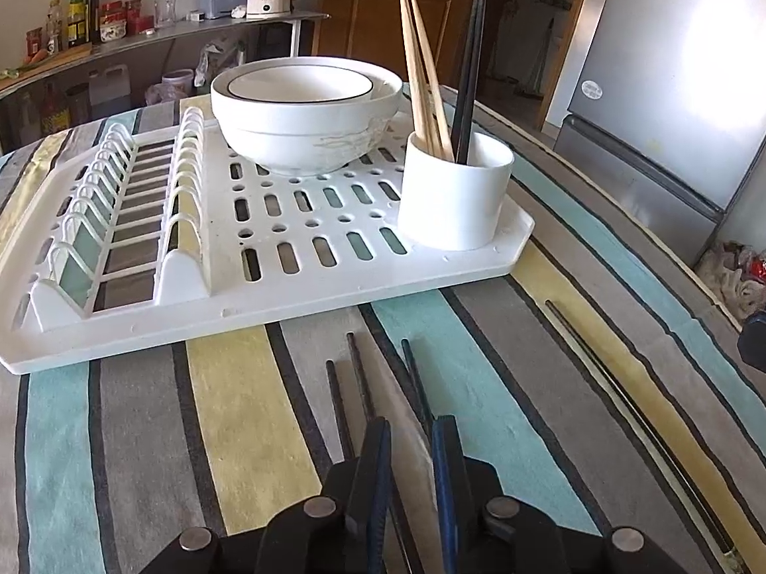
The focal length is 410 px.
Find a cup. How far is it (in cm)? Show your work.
Location: (451, 204)
Edge pixels: (402, 183), (504, 196)
Size in pixels = √((504 - 402)² + (196 - 183)²) = 103 px
Physical size ≈ 6.4 cm
Depth = focal length · physical size / size in pixels = 410 · 6.4 / 103 = 25.5 cm
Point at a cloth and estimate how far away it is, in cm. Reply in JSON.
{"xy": [234, 443], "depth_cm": 15.9}
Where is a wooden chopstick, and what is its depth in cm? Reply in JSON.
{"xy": [421, 31], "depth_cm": 23.3}
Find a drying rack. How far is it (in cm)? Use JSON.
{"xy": [156, 238], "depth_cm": 22.9}
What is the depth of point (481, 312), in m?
0.242
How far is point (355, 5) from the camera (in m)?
1.162
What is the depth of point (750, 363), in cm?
12.6
